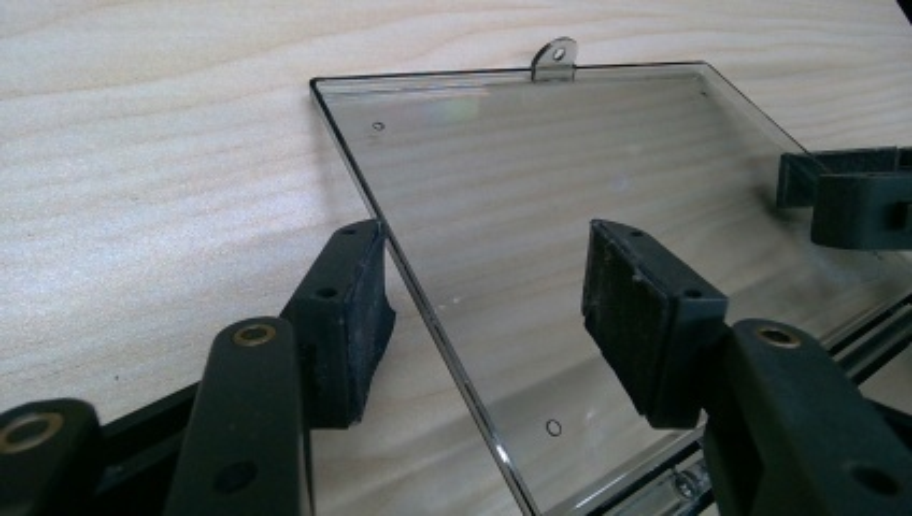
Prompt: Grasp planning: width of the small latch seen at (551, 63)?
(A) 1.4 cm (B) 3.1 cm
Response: A

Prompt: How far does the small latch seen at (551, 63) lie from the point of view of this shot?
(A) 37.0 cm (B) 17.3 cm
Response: B

